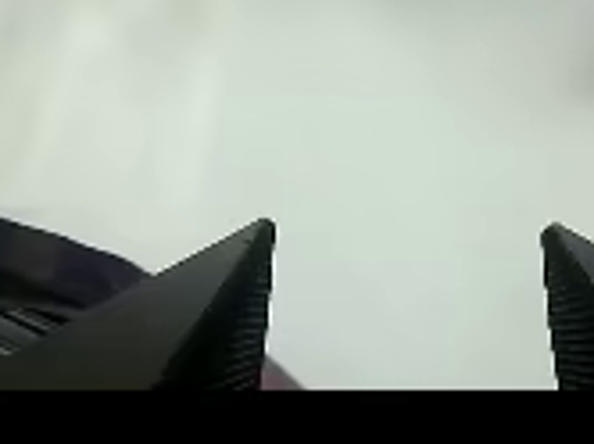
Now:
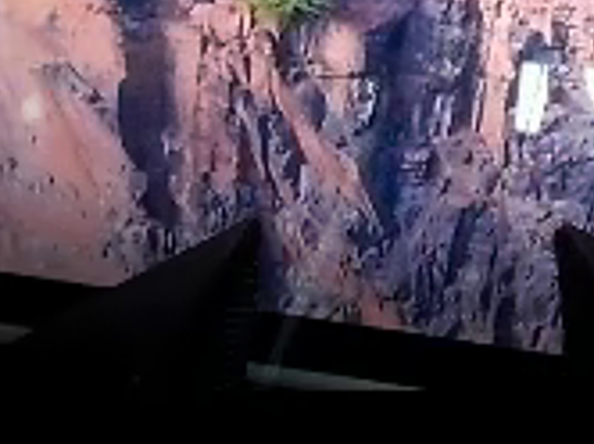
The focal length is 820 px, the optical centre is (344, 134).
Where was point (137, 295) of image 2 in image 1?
on the gripper
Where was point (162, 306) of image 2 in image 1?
on the gripper
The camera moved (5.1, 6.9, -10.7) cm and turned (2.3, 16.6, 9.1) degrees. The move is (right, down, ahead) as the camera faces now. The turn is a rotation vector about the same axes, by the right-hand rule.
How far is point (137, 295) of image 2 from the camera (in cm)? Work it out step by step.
In image 1: it moves with the camera, so can't triangulate
Depth ≈ 13.2 cm
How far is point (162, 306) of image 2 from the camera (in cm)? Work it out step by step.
In image 1: it moves with the camera, so can't triangulate
Depth ≈ 13.0 cm
